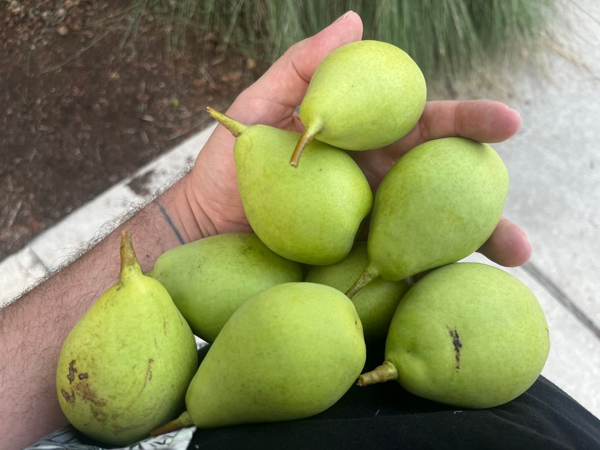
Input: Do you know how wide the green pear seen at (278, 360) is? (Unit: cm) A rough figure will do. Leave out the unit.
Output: 5
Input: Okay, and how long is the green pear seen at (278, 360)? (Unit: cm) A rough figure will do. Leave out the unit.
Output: 10
